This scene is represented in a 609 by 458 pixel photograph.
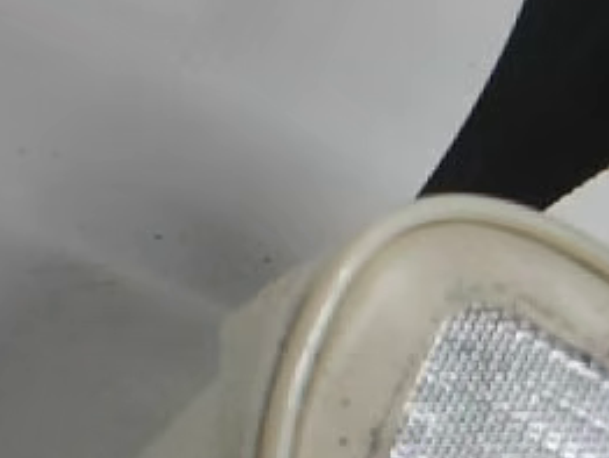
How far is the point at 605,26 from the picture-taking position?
206mm

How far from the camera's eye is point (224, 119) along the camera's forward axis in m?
0.322

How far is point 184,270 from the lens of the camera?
0.297 meters

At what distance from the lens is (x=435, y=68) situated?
0.360m

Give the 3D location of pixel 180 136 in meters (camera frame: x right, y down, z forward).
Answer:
(-0.034, -0.026, 0.315)

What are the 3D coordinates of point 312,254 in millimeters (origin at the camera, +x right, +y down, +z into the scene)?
(2, 7, 314)

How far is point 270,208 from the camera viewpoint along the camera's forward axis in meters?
0.315

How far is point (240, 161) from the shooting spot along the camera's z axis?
0.318 m

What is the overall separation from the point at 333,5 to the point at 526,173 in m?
0.166

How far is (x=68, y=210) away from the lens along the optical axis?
29.2 centimetres

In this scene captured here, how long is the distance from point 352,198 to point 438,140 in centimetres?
3.8

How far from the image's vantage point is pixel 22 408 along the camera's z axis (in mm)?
265

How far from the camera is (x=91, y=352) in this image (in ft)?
0.909

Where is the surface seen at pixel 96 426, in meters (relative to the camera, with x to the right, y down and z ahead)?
(-0.050, 0.047, 0.269)

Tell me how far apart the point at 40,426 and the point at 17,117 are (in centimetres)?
8.4
